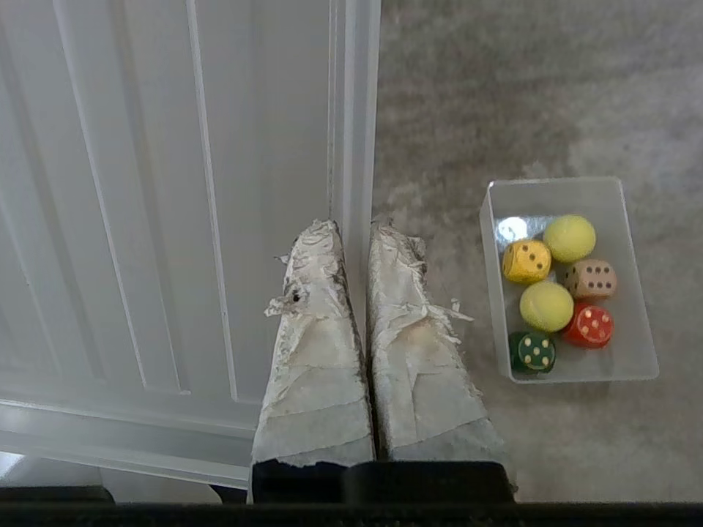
Input: Looking at this photo, is the green die at pixel (532, 352) farther from the camera than the spot at pixel (574, 163)? Reply YES or NO.
Output: NO.
Input: Estimate the distance between the camera and the yellow die at pixel (526, 262). (Unit: cm) Roughly is fine. Just the number.
Output: 65
Input: The tan die at pixel (591, 277) is how far from the camera? (Unit: cm) Roughly is fine. Just the number.
Output: 65
Input: How far away does the red die at pixel (589, 325) sit from the point where this was shot? (Unit: cm) Roughly is fine. Just the number.
Output: 64
